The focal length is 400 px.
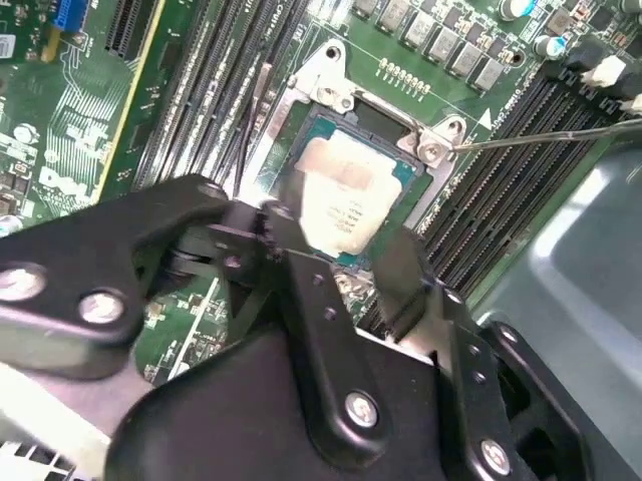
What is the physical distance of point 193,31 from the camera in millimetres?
142

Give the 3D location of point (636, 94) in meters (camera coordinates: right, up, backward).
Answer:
(0.114, 0.052, -0.141)

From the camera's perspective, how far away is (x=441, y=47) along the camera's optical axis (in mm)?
142

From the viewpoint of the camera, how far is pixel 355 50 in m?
0.148

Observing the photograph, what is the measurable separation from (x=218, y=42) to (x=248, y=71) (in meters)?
0.014

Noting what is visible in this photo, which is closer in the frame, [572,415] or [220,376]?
[220,376]

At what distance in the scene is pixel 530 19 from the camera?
145 mm

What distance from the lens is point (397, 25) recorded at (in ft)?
0.465

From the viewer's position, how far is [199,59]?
146mm

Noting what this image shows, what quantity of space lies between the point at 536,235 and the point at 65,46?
0.689 ft

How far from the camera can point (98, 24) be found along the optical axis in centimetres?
14.2

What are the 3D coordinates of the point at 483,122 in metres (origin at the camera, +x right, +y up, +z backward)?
(0.066, 0.047, -0.160)

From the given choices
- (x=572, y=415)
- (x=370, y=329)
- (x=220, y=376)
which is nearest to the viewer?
(x=220, y=376)

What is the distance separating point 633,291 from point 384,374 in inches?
4.38

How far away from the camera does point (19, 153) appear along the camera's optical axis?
16.2 cm

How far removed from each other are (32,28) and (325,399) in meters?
0.144

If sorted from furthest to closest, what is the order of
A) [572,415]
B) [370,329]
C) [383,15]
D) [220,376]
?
[370,329], [383,15], [572,415], [220,376]

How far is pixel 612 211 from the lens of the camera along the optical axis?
158mm

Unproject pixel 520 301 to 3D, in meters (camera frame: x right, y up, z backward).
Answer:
(0.091, -0.028, -0.178)

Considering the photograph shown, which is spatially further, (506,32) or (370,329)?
(370,329)

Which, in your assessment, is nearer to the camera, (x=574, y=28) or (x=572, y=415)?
(x=572, y=415)

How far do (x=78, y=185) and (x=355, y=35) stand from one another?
0.425 ft

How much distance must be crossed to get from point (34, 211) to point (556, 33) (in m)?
0.224
